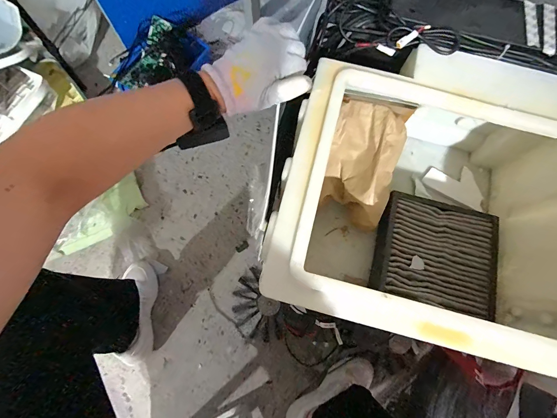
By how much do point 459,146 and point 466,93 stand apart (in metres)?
0.232

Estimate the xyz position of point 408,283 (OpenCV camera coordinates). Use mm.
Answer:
(211, 121, 469)

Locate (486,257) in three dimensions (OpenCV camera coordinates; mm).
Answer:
(349, 81, 482)

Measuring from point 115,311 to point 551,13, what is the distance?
94.4cm

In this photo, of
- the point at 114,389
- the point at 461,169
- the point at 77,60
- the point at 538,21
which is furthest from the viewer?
the point at 77,60

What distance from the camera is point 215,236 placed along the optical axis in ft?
3.032

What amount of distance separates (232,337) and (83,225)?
1.822 ft

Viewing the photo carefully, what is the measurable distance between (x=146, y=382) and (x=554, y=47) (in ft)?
3.554

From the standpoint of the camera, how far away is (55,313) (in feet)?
1.786

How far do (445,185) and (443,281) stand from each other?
19.5 cm

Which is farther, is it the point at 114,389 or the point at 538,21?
the point at 114,389

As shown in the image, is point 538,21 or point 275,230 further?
point 538,21

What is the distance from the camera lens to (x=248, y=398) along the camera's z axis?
2.611 feet

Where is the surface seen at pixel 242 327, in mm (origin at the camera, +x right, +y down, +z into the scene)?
(-106, 348, 844)

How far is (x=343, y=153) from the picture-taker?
0.468 meters

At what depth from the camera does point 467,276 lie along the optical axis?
476 mm

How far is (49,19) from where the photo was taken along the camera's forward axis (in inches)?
31.86

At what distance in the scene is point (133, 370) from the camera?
79.2cm

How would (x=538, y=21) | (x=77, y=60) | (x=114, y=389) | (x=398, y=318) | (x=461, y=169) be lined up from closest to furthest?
(x=398, y=318) → (x=538, y=21) → (x=461, y=169) → (x=114, y=389) → (x=77, y=60)

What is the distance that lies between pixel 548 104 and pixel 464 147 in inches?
8.15

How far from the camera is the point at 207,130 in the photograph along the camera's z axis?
0.379 metres

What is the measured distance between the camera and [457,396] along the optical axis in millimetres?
630
